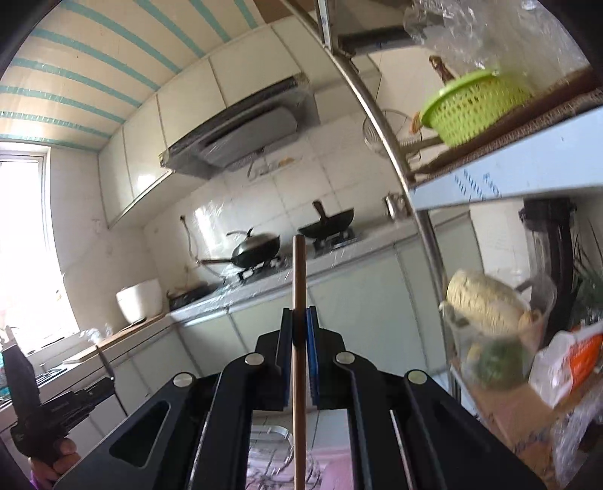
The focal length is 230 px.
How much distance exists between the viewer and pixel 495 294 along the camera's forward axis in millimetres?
304

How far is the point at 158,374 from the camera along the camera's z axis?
0.842 meters

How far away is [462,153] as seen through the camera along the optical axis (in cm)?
17.6

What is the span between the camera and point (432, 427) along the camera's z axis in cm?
4.3

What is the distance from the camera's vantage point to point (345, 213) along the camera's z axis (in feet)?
3.544

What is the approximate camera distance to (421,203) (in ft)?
1.159

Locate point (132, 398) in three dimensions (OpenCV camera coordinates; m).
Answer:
(-0.702, 0.596, 0.641)

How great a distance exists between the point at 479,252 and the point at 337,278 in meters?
0.644

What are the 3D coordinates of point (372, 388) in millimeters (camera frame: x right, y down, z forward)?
(23, 42, 62)

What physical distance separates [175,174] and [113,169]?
68.0 cm

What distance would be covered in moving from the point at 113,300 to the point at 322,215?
145.1 cm

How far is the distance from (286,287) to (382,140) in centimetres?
69.1

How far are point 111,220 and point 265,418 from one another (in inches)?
67.37

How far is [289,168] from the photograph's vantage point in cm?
143.0

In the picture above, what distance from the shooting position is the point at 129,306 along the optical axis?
1.080m

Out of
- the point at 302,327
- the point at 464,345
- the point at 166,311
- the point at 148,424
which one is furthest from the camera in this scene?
the point at 166,311

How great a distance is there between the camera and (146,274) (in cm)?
159.1

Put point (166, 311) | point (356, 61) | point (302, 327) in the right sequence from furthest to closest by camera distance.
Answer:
point (166, 311)
point (356, 61)
point (302, 327)

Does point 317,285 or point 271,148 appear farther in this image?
point 271,148

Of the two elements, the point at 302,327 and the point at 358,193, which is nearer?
the point at 302,327

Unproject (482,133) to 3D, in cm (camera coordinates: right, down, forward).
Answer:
(15.4, -10.4, 12.9)

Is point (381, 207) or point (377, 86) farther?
point (381, 207)

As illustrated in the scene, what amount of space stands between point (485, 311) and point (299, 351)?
15.25 inches
